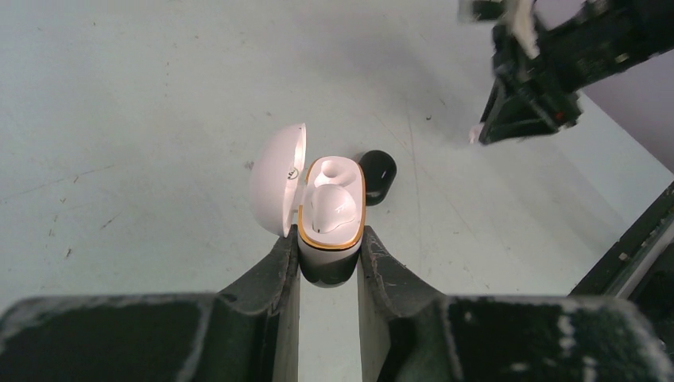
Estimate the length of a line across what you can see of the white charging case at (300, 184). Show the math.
True size: about 4.5 cm
Edges: (265, 146), (358, 248)
Size in the image = sqrt((358 - 265)^2 + (248 - 146)^2) = 138 px
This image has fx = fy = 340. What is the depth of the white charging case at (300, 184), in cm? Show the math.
Depth = focal length * true size / size in the image = 340 * 4.5 / 138 = 11.1 cm
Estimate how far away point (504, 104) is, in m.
0.32
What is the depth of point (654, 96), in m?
0.56
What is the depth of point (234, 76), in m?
0.38
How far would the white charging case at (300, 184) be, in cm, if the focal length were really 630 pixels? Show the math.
Depth = focal length * true size / size in the image = 630 * 4.5 / 138 = 20.5 cm
